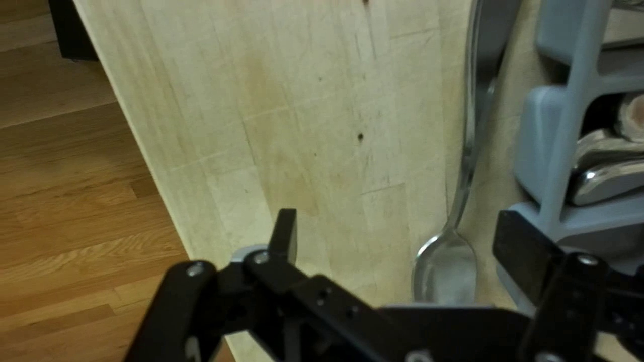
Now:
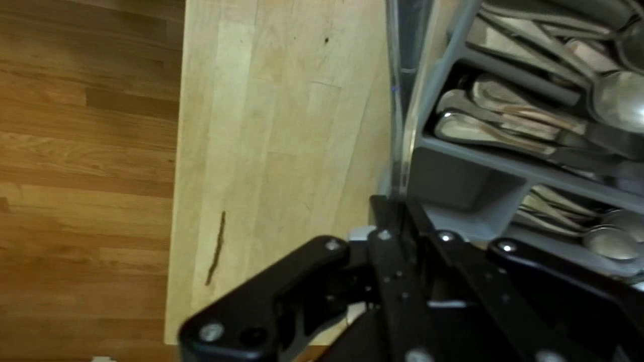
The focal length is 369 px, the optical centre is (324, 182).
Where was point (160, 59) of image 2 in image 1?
hidden
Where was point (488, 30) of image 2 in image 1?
[614, 18]
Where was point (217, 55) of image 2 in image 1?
[222, 220]
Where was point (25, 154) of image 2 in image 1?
[106, 260]
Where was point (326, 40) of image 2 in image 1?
[360, 137]
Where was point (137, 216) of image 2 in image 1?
hidden
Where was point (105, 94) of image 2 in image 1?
[148, 181]
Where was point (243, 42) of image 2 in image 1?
[250, 191]
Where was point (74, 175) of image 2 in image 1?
[153, 262]
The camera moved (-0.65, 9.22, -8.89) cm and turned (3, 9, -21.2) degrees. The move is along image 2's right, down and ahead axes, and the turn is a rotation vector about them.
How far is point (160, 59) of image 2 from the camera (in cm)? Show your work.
In image 1: hidden, so can't triangulate
Depth by eye ~ 105.9 cm
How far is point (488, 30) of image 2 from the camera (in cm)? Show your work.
In image 1: (614, 18)
Lens distortion: small
Without the rotation = (614, 18) rotated by (-3, -9, 21.2) degrees = (558, 148)
Parallax in y = 148 - 30 = 118 px
Pixels from centre = 148 - 182 = -34 px
Depth = (focal length * move down - pixels from centre * move ahead) / parallax = (369 * 9.22 - (-34) * (-8.89)) / 118 = (3402.18 - 302.26) / 118 = 3099.92 / 118 = 26.3 cm
